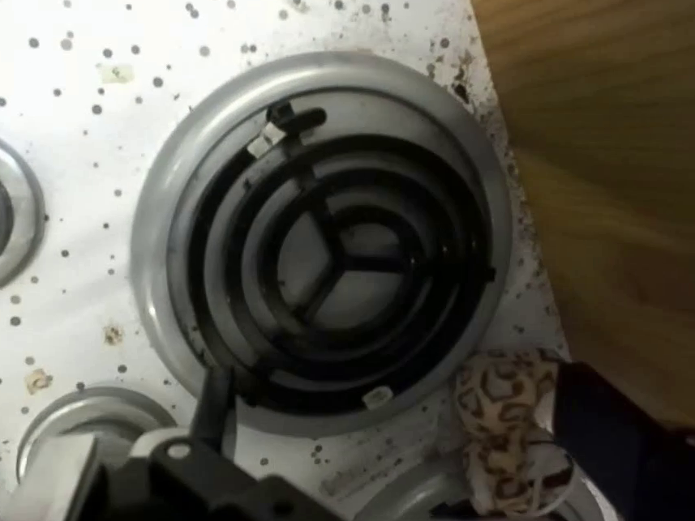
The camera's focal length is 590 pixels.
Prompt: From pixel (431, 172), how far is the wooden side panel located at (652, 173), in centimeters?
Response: 6.3

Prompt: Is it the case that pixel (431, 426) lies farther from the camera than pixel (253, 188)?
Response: yes

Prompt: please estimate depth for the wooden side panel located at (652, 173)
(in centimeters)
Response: 17.1

